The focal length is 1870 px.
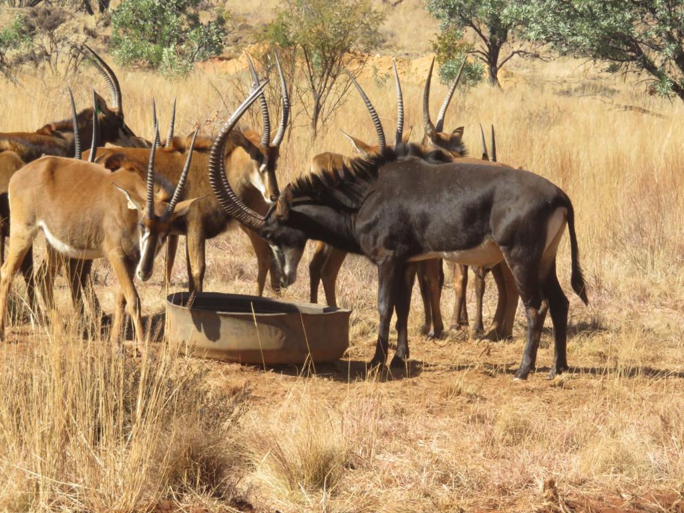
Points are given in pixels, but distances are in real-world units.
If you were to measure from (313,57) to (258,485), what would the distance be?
23.6m

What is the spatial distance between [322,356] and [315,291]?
4.02 m

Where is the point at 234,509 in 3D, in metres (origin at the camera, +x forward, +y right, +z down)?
(8.79, -0.50, 1.19)

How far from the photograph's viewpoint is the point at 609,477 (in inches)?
390

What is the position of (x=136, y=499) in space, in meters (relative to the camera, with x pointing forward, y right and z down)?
(8.39, -0.92, 1.09)

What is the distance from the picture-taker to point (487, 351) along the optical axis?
16.1 metres

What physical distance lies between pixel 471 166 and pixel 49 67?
29.8 meters

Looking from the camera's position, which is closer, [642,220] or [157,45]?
[642,220]

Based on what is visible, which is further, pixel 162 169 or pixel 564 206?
pixel 162 169

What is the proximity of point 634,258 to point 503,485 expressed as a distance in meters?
12.6

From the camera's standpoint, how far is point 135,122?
32.8m

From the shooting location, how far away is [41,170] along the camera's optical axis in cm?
1498

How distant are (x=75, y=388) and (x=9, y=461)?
27.1 inches

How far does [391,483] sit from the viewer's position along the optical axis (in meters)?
9.58

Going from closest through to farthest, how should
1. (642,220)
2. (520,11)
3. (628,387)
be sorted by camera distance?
1. (628,387)
2. (642,220)
3. (520,11)

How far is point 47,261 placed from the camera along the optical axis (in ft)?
49.0

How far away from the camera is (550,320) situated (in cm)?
1898

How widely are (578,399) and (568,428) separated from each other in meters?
2.01

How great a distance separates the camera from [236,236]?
78.9 ft

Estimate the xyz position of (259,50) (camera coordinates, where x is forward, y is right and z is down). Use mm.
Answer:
(34594, -1526, -3811)

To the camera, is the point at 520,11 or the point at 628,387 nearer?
the point at 628,387

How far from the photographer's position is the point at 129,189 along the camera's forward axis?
47.9 ft

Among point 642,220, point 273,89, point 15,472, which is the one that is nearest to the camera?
point 15,472
